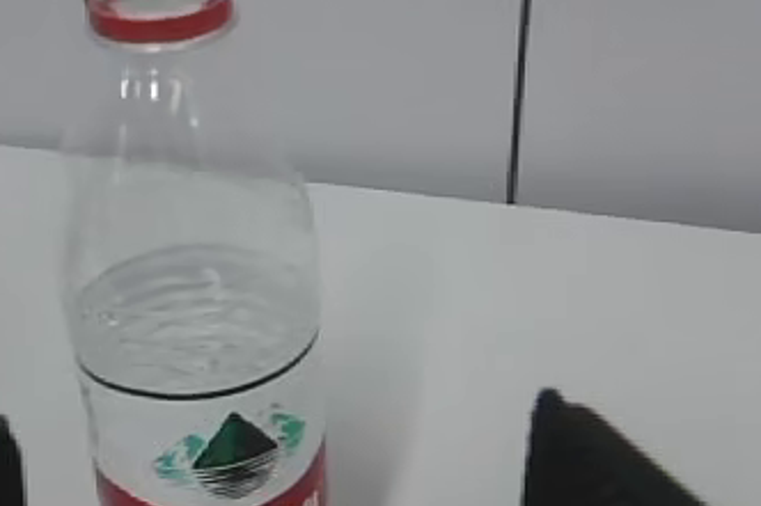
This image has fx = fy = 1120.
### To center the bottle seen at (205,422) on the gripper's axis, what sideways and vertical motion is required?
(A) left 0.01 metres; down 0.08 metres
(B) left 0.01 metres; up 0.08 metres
A

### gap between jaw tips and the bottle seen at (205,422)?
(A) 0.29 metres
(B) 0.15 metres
B

